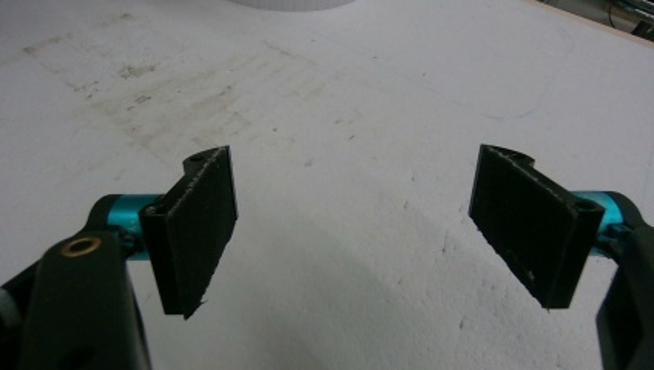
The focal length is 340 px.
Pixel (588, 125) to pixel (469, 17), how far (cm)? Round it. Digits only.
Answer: 15
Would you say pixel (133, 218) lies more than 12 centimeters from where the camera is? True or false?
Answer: False
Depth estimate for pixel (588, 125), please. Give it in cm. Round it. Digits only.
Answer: 22
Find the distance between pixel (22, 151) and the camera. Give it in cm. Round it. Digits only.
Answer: 17
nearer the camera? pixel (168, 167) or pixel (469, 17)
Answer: pixel (168, 167)
